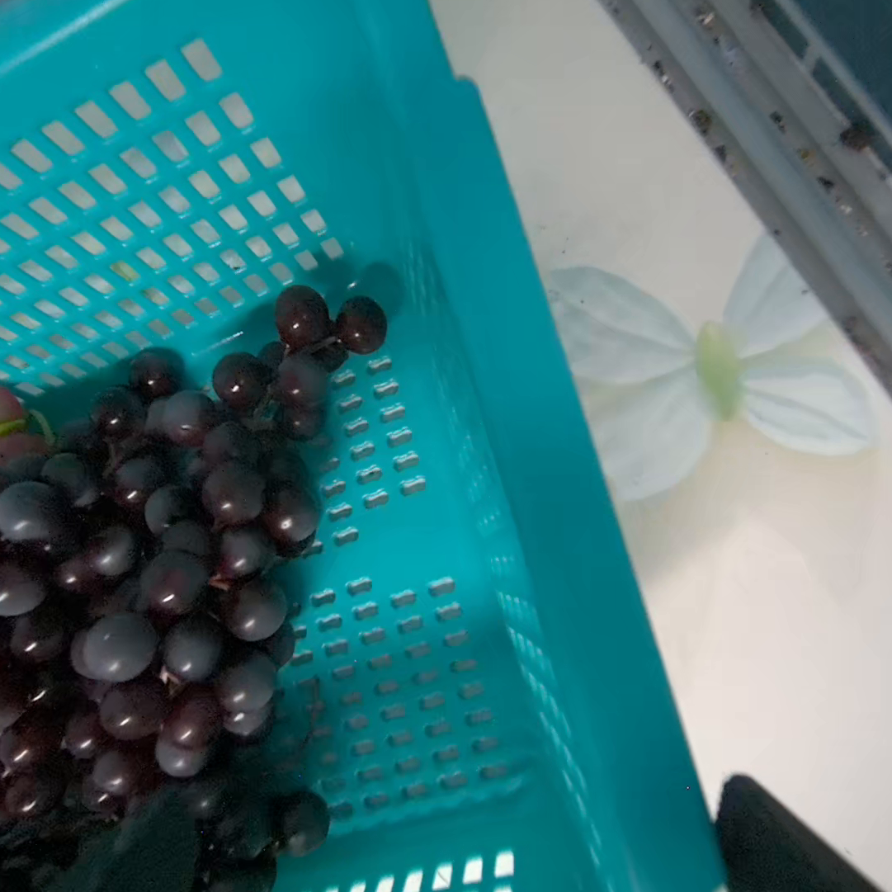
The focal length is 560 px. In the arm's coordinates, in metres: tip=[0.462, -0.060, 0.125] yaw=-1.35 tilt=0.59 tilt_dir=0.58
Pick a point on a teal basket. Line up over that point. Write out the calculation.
Teal basket: at (164, 146)
Going straight down, the gripper lands at: (506, 664)
Offset right in the image ≈ -0.088 m
Offset up in the image ≈ 0.143 m
Image right, in the arm's axes = (cos(yaw), sin(yaw)) = (cos(-1.35), sin(-1.35)) = (0.219, -0.976)
Image up, in the arm's axes = (-sin(yaw), cos(yaw)) = (0.976, 0.219)
Move = offset right × image right + offset up × image up = -0.088 × (0.219, -0.976) + 0.143 × (0.976, 0.219) = (0.120, 0.117) m
New position = tip + move = (0.462, -0.060) + (0.120, 0.117) = (0.582, 0.057) m
Length of the move = √(0.120² + 0.117²) = 0.168 m
Lined up before moving (within 0.02 m)? 0.168 ≥ 0.02, so no
